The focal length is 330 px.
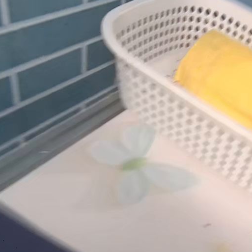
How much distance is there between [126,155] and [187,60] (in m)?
0.160

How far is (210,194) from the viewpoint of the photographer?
0.335m

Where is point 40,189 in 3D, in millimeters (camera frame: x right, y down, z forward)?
(-71, 55, 331)

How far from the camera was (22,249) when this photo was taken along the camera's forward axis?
0.283 metres

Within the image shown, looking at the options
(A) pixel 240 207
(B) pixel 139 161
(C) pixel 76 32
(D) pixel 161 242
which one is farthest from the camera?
(C) pixel 76 32

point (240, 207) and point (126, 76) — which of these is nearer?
point (240, 207)

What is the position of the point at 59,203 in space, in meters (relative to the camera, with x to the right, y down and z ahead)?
(-0.055, 0.066, 0.322)

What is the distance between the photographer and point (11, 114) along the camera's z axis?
15.83 inches

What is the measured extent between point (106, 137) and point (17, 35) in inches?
4.80

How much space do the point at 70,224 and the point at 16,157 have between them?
0.429 ft

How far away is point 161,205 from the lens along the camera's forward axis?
0.322 meters

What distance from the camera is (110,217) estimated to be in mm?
312

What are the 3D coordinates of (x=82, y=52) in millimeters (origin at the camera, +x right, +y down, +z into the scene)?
(-46, -81, 439)

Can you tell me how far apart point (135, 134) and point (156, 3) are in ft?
0.568

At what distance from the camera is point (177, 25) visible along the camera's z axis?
496 mm

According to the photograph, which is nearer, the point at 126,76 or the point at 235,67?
the point at 126,76

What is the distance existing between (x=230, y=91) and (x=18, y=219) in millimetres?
267

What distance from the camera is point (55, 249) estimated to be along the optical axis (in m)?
0.282

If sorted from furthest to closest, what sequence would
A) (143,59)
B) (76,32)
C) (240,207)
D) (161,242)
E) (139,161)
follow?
1. (143,59)
2. (76,32)
3. (139,161)
4. (240,207)
5. (161,242)

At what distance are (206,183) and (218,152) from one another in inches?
1.50

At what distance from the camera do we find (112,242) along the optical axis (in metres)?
0.294

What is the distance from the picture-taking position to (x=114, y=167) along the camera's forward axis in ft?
1.163

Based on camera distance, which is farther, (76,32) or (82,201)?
(76,32)
